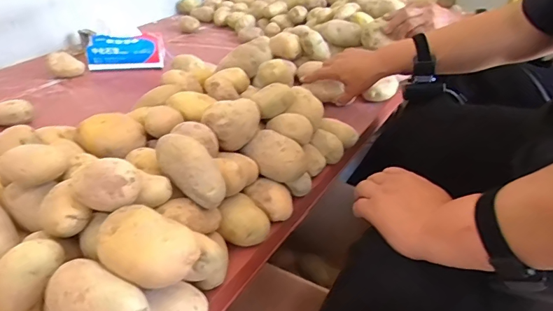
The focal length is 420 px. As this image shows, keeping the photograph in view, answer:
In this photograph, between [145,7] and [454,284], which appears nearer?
[454,284]

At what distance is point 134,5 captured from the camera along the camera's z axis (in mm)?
1174

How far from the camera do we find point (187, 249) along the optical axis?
370mm

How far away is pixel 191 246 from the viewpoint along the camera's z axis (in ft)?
1.23

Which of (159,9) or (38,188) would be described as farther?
(159,9)

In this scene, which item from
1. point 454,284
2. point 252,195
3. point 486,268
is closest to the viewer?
point 486,268

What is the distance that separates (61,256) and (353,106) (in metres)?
0.64

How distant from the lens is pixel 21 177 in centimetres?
42.1

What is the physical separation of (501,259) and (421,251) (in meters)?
0.08

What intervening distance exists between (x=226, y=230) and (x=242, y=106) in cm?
15.7

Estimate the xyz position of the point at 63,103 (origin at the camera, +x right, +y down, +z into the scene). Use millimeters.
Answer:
(-406, -99, 810)

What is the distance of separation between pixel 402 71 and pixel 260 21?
1.859 ft

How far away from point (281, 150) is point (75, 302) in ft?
0.97

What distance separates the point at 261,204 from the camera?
0.54 meters

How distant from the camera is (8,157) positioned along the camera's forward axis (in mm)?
415

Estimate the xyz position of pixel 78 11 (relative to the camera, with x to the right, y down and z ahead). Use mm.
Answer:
(-482, -350, 1035)

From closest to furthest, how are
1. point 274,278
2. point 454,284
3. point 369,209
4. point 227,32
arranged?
point 454,284, point 369,209, point 274,278, point 227,32

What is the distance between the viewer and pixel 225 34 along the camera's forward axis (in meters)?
1.19

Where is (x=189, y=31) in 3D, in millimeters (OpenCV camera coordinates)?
(-244, -347, 1188)

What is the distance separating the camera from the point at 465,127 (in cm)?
69.7

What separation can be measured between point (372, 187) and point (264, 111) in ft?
0.66

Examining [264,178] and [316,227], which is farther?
[316,227]

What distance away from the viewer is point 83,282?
13.61 inches
